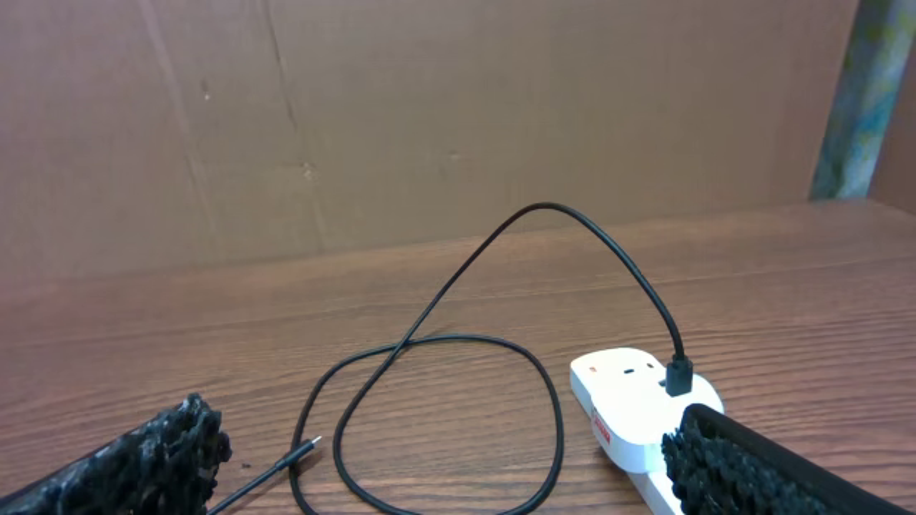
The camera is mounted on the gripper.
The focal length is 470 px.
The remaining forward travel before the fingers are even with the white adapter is 12.7 centimetres.
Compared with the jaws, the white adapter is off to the right.
